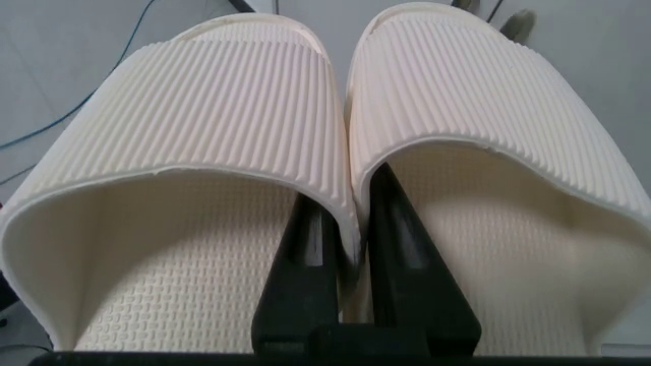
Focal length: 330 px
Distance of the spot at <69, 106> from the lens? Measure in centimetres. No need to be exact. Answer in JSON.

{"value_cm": 102}

